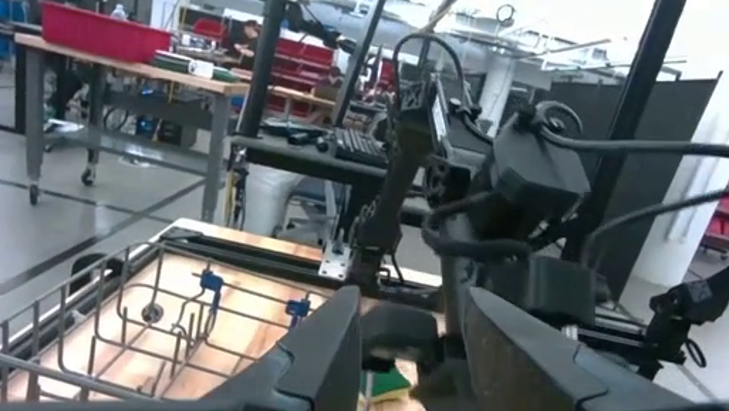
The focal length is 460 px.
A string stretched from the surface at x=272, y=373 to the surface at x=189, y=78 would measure 253.5 cm.
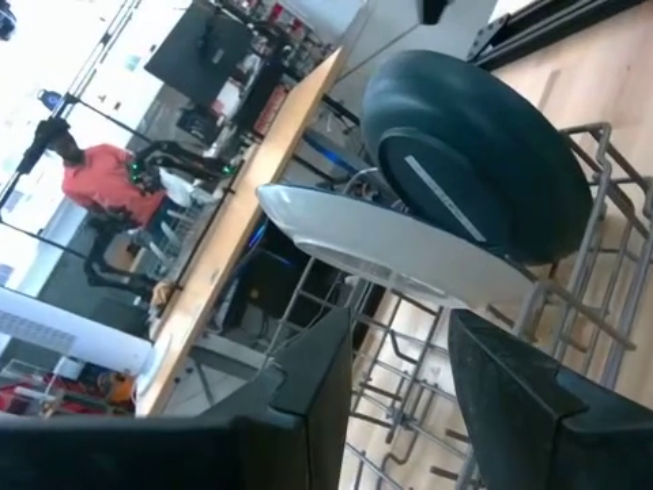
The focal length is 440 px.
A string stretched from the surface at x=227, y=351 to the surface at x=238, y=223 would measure 70.9 cm.
